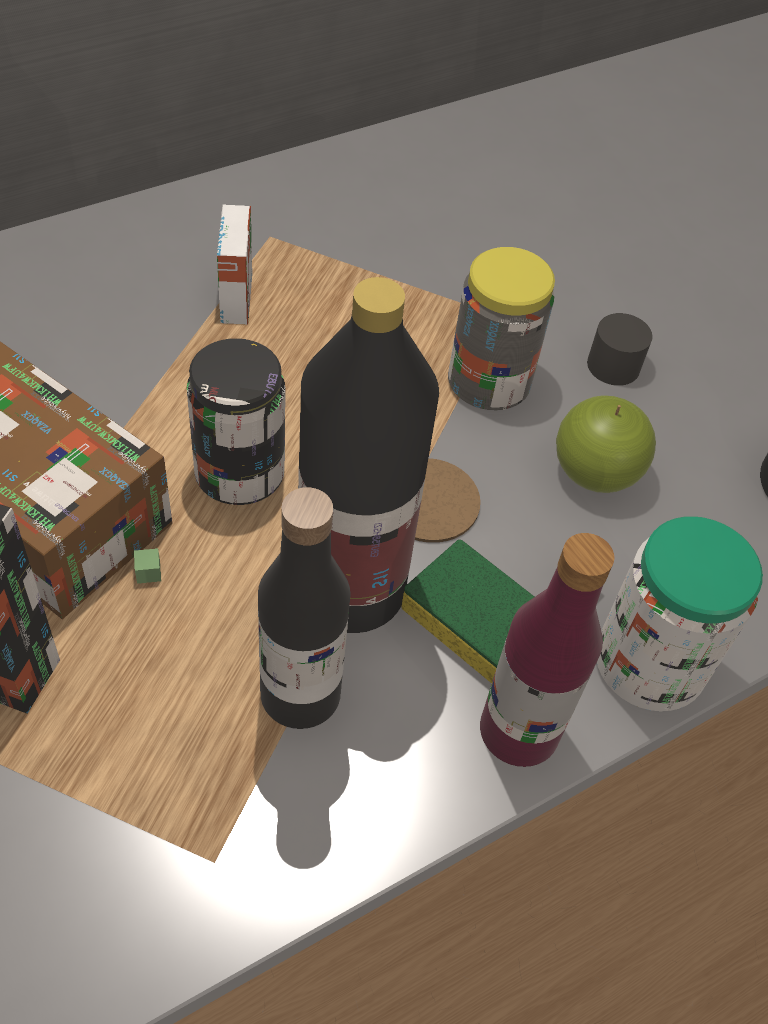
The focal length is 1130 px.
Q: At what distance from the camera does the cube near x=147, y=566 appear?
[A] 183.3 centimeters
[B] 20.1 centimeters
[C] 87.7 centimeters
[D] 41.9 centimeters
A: C
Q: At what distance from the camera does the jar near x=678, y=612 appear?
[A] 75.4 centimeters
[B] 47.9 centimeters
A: A
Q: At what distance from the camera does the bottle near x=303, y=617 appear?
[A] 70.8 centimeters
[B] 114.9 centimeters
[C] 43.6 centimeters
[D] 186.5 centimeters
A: A
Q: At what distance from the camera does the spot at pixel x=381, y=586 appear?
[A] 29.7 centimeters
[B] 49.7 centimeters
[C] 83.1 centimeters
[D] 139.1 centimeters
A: C
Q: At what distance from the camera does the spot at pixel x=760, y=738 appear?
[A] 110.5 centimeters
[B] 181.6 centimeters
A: B
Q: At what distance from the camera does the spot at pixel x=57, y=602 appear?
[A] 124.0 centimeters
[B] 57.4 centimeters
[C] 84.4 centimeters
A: C
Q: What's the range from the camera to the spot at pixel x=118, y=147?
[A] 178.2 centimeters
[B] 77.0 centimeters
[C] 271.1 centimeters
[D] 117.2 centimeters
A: D
